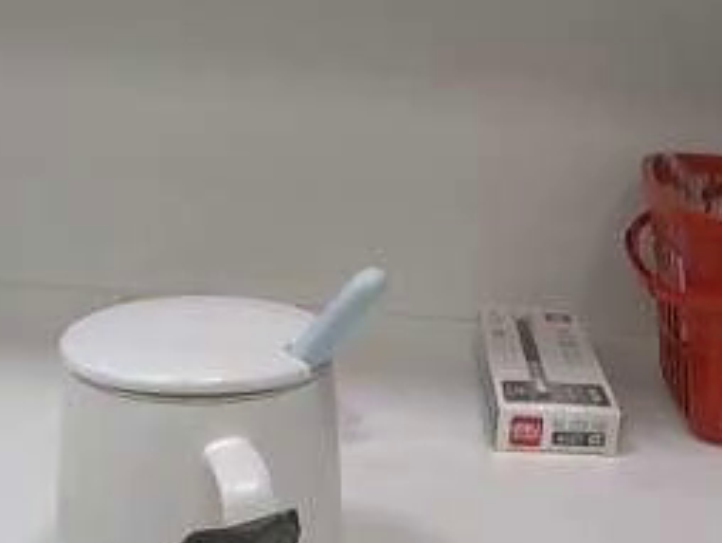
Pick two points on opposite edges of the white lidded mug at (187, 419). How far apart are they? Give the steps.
Actual size: about 8.0 cm
Endpoints: (61, 405), (338, 437)
Apparent size = sqrt((338 - 61)^2 + (437 - 405)^2) = 279 px
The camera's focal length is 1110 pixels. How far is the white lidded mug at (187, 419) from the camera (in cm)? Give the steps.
Depth = focal length * actual size / apparent size = 1110 * 8.0 / 279 = 31.8 cm
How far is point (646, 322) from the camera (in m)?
0.66
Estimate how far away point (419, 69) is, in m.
0.62
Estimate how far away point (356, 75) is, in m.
0.62
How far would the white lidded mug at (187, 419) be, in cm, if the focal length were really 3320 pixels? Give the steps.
Depth = focal length * actual size / apparent size = 3320 * 8.0 / 279 = 95.2 cm
